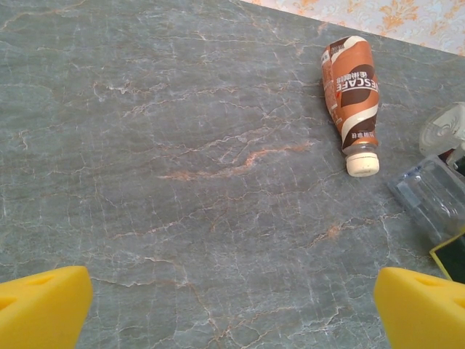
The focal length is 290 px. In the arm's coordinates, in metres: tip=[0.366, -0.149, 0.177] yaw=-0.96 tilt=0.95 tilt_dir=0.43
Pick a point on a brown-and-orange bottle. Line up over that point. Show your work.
Brown-and-orange bottle: pixel (349, 76)
Spot straight below the gripper: (189, 306)
Error right in the image: about 0.161 m
Error up in the image: about 0.232 m
Image right, in the arm's axes = (cos(yaw), sin(yaw)) = (cos(-0.96), sin(-0.96)) = (0.574, -0.819)
Image up, in the arm's axes = (-sin(yaw), cos(yaw)) = (0.819, 0.574)
Move = error right * image right + error up * image up = 0.161 * (0.574, -0.819) + 0.232 * (0.819, 0.574) = (0.282, 0.001) m
Target = tip + move = (0.366, -0.149) + (0.282, 0.001) = (0.648, -0.148) m
Distance to move = sqrt(0.282^2 + 0.001^2) = 0.282 m
Lined up before the move (within 0.02 m)? 0.282 >= 0.02, so no
